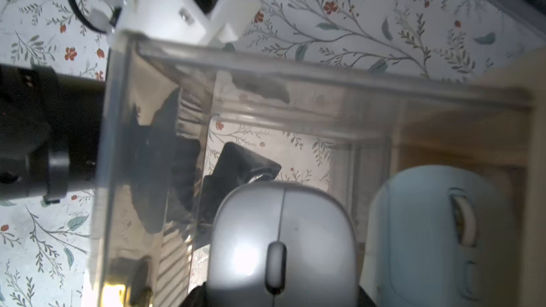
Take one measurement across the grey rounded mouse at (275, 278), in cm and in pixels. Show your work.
Actual size ≈ 5.1 cm
Edge pixels: (207, 278), (356, 280)
Size in the image = √((356 - 207)² + (280 - 278)²) = 149 px
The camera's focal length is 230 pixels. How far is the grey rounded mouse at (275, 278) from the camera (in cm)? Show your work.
Depth = focal length · actual size / size in the image = 230 · 5.1 / 149 = 7.9 cm
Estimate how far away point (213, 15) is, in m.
0.109
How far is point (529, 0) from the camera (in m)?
0.271
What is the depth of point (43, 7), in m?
0.286
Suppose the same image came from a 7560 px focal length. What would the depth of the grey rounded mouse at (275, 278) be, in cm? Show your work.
Depth = focal length · actual size / size in the image = 7560 · 5.1 / 149 = 258.8 cm
